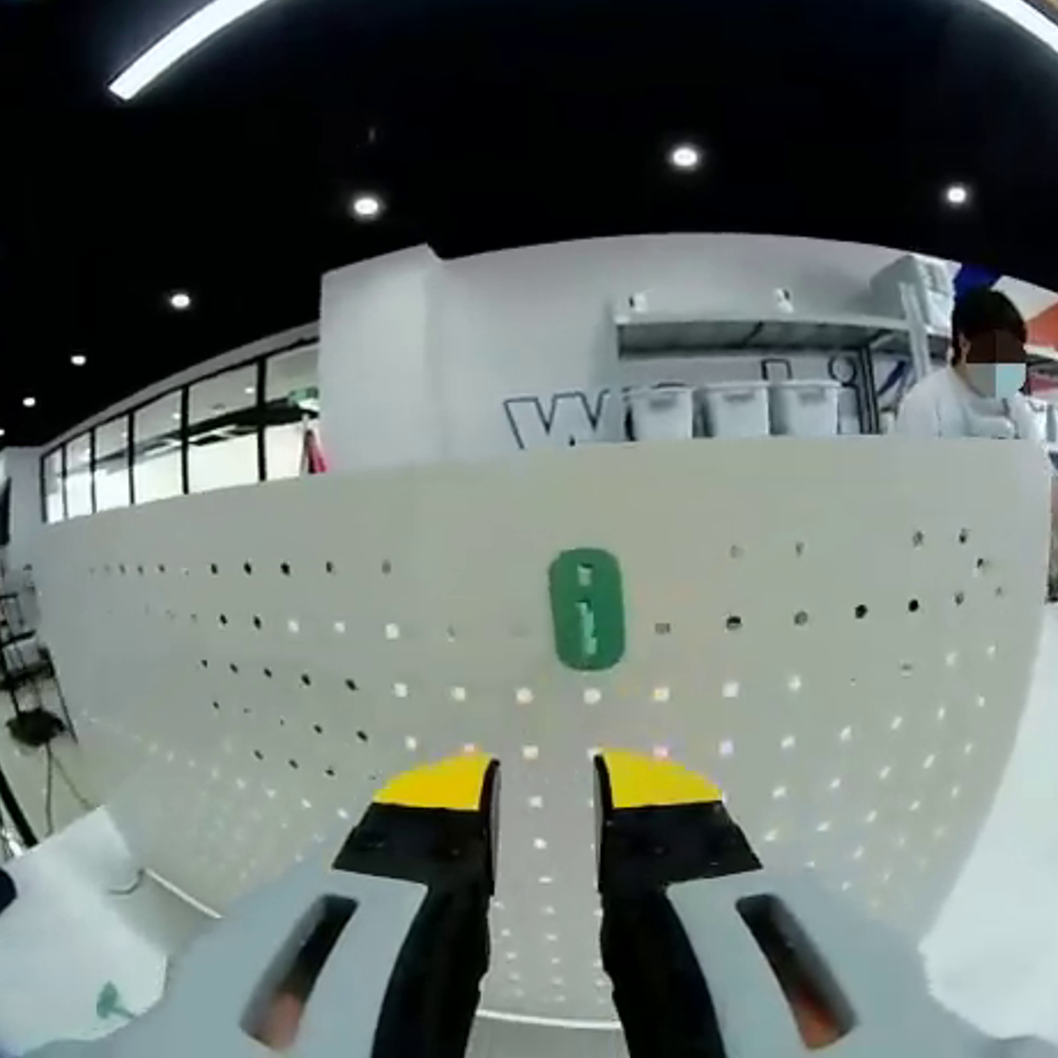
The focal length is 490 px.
1. Exceeds 1 cm in width: the green hook @ (585, 608)?
yes
2. How long would the green hook @ (585, 608) be if I held it up to a ruler? Report lengths in cm. Round it.
4 cm
3. What depth does the camera see the green hook @ (585, 608) at? Report lengths in cm. Round it.
17 cm
4. What is the depth value of the upright white pegboard @ (815, 652)? Report lengths in cm. Round it.
16 cm
